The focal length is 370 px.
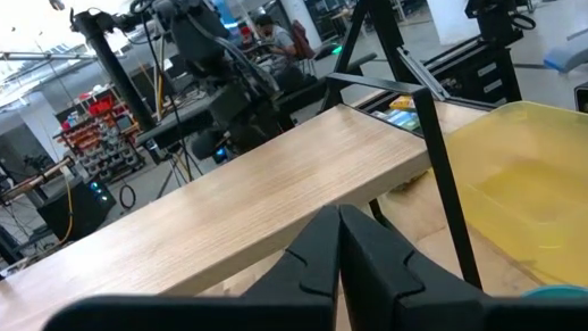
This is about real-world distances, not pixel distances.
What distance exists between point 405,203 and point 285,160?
7.60 inches

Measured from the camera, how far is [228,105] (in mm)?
501

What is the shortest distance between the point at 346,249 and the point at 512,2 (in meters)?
0.85

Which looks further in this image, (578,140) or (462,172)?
(462,172)

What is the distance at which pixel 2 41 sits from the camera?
3586 millimetres

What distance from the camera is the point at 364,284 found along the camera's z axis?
7.7cm

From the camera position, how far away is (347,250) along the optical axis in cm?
8.8

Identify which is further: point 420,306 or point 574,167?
point 574,167

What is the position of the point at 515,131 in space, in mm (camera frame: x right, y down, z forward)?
(241, -37, 389)

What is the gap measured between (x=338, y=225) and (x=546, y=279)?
26.8 cm

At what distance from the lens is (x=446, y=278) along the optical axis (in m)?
0.06

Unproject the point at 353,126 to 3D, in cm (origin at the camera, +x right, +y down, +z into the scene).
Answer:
(4.9, -3.2, 30.1)

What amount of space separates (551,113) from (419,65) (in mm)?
392

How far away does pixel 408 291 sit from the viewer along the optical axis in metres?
0.06

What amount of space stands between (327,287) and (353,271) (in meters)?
0.03

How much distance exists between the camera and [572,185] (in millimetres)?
336

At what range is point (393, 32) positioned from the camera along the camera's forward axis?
27.81 inches

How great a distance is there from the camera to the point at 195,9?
454 mm

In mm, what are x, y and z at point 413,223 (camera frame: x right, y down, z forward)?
(129, 62, 393)

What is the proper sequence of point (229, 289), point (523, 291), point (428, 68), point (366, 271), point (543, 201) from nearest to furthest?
point (366, 271), point (523, 291), point (543, 201), point (229, 289), point (428, 68)

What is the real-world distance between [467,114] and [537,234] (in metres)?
0.37

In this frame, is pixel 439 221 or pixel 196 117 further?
pixel 196 117

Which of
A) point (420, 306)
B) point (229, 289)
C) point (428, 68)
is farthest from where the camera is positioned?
point (428, 68)
